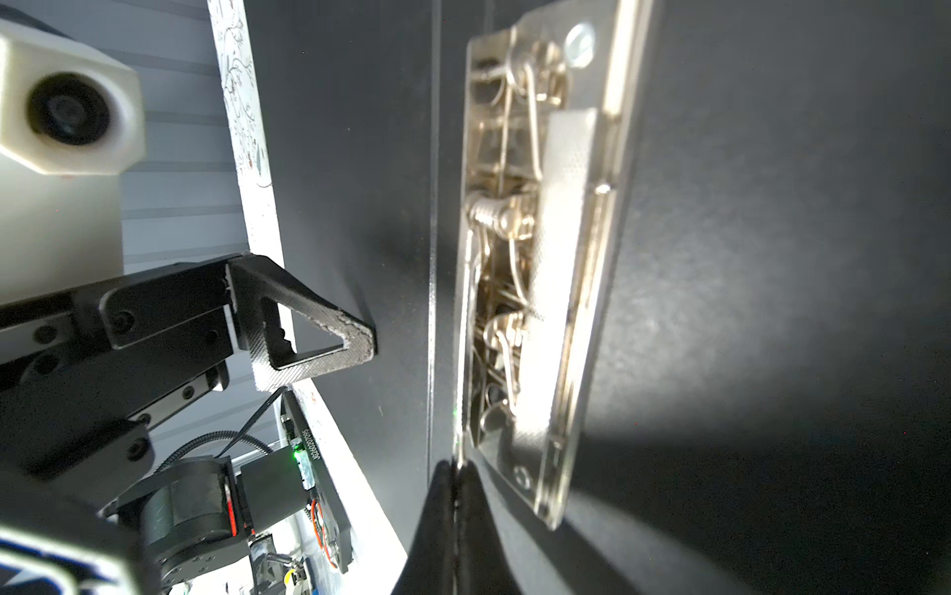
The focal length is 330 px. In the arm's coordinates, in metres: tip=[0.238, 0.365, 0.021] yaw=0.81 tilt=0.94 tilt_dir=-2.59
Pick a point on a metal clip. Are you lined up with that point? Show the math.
Metal clip: at (535, 258)
Going straight down, the gripper lands at: (484, 461)
Error right in the picture ≈ 0.017 m
Error up in the picture ≈ 0.060 m
Picture right, in the arm's axes = (cos(yaw), sin(yaw)) = (cos(0.81), sin(0.81)) = (0.689, 0.724)
Picture up, in the arm's axes = (-sin(yaw), cos(yaw)) = (-0.724, 0.689)
Move = error right × picture right + error up × picture up = 0.017 × (0.689, 0.724) + 0.060 × (-0.724, 0.689) = (-0.032, 0.054) m
New position = tip + move = (0.238, 0.365) + (-0.032, 0.054) = (0.206, 0.419) m
Distance to move = √((-0.032)² + 0.054²) = 0.063 m
Lined up (within 0.02 m)? 0.063 ≥ 0.02, so no
